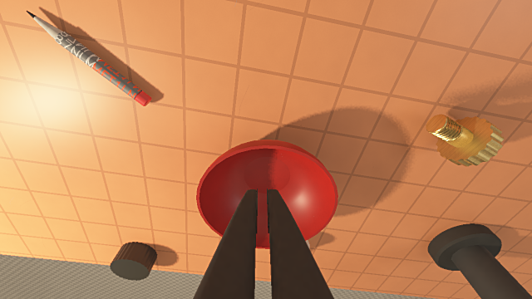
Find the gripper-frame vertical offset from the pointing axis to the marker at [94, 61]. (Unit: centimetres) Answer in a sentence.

In the gripper frame, the vertical correction needed to align with the marker at [94, 61] is 7.1 cm up.

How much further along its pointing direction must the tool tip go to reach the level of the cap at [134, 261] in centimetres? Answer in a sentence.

In the gripper's forward direction, the gap from the tips to the cap at [134, 261] measures 8.0 cm.

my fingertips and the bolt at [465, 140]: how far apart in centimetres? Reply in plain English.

Straight-line range from the fingertips to the bolt at [465, 140]: 20.3 cm.

